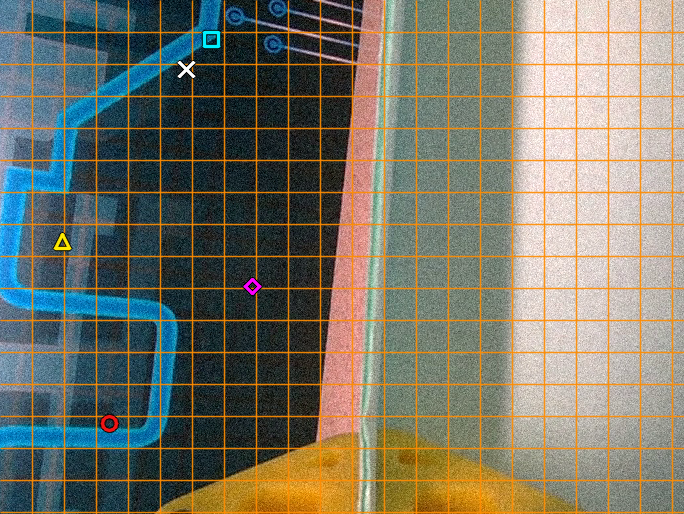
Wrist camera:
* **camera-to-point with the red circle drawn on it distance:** 45.8 cm
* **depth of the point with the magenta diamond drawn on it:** 49.3 cm
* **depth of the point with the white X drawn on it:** 48.7 cm
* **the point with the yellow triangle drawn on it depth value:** 45.6 cm
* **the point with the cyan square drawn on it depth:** 49.3 cm
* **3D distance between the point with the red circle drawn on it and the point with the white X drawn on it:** 33.0 cm
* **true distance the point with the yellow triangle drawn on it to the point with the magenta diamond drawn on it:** 16.8 cm
